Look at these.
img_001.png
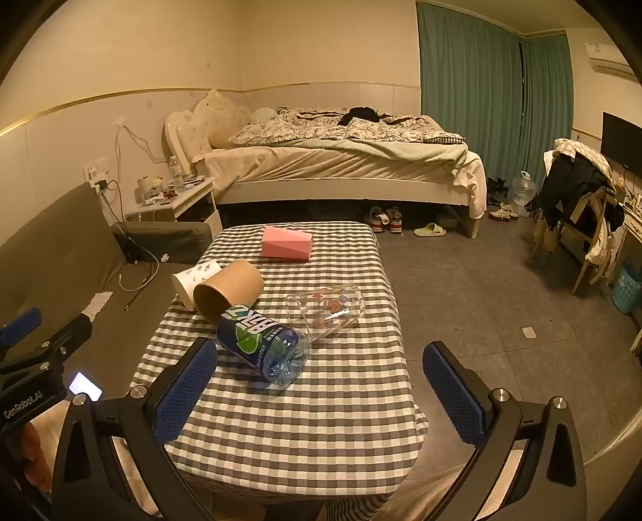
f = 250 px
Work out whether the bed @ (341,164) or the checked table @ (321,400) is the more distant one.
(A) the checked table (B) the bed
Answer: B
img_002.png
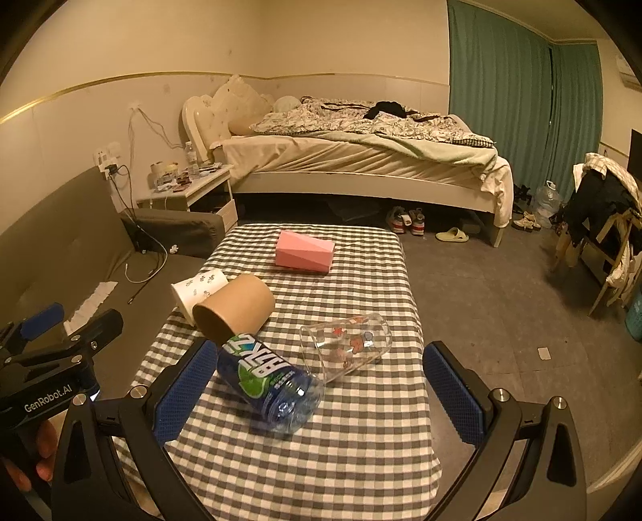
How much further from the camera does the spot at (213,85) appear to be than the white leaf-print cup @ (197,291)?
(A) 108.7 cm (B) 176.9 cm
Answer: A
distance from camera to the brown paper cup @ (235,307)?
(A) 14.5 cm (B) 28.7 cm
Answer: B
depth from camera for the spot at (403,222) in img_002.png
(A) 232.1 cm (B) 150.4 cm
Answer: B
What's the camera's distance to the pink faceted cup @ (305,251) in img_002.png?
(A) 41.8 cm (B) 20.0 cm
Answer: A
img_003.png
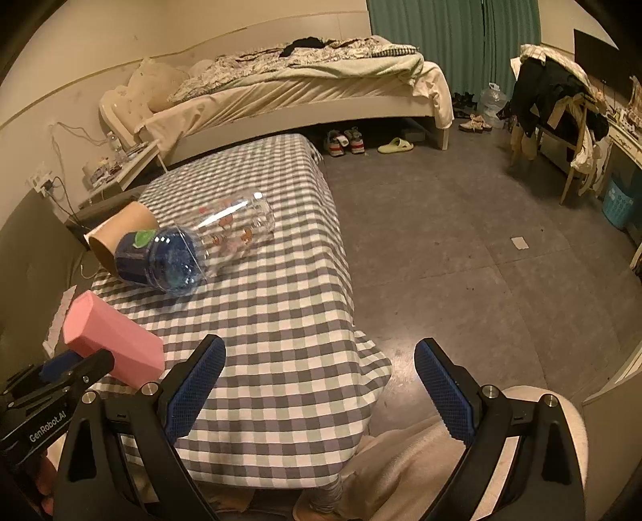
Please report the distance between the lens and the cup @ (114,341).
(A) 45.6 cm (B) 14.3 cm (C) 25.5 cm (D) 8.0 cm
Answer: B
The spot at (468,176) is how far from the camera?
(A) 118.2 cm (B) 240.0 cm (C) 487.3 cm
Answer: A
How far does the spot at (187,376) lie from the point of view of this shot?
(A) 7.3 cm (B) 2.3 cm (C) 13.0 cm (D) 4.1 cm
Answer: A
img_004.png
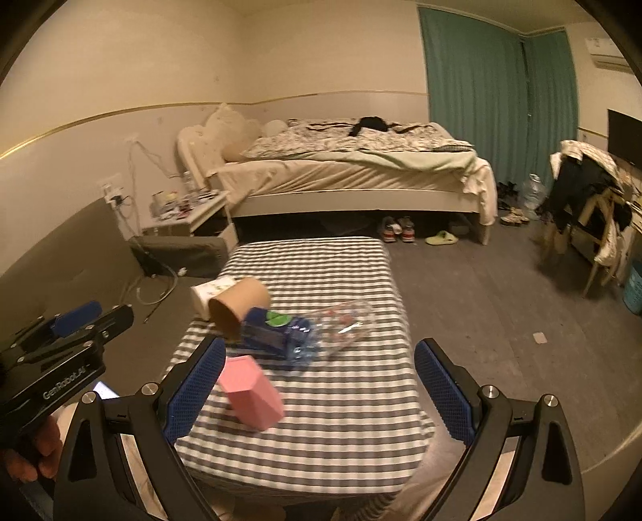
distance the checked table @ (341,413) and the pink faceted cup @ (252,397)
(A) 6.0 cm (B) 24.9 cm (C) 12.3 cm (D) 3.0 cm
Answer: C
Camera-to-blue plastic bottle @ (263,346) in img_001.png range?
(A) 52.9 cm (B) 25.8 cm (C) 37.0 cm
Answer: B
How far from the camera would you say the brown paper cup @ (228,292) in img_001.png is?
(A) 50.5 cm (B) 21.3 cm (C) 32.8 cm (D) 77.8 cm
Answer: C
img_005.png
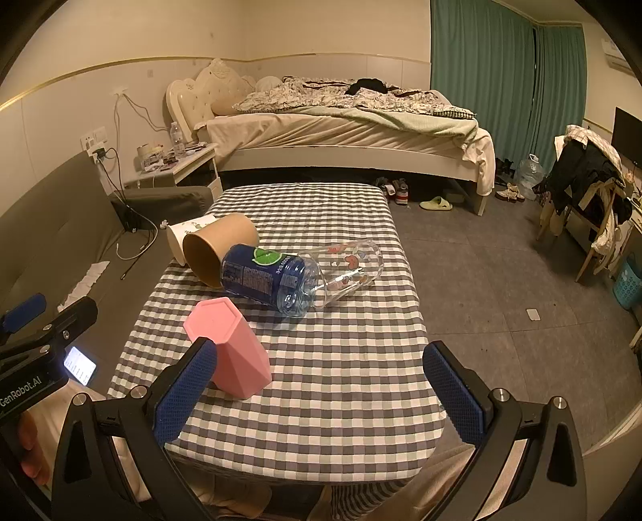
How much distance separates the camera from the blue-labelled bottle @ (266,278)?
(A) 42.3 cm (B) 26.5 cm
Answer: B
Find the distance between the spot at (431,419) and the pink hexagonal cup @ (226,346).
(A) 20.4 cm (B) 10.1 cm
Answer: A
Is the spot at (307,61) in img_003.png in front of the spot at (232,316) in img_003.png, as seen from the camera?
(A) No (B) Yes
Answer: A
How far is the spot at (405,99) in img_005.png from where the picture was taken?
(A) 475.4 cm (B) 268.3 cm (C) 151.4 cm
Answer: C
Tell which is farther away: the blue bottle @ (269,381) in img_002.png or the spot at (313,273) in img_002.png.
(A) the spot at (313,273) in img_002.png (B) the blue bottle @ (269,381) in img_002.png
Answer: A
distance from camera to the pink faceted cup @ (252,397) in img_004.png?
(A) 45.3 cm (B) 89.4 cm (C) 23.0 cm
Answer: C
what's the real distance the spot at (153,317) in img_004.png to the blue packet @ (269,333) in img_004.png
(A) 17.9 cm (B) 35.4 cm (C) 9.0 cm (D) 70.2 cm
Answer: D
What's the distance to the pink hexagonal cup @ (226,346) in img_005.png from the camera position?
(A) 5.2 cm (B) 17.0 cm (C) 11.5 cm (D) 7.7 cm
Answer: B
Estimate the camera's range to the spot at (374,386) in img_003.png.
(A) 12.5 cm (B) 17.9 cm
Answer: B
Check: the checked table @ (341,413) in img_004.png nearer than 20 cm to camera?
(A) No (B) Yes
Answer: A
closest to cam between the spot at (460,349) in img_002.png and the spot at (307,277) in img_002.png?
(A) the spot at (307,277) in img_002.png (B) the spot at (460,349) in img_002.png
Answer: A
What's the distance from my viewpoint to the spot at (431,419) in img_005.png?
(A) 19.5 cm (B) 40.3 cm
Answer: A
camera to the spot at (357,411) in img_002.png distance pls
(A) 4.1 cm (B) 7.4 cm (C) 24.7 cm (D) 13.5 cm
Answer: C
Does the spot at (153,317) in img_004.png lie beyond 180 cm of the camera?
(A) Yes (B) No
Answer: B
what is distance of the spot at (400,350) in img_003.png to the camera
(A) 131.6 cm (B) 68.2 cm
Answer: B
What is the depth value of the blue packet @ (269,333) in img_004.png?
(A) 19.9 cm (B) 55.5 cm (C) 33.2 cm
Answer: C
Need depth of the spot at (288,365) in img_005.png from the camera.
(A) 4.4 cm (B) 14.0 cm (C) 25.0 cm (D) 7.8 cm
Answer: C
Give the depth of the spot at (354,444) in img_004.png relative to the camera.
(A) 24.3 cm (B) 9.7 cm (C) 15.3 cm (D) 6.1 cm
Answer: A
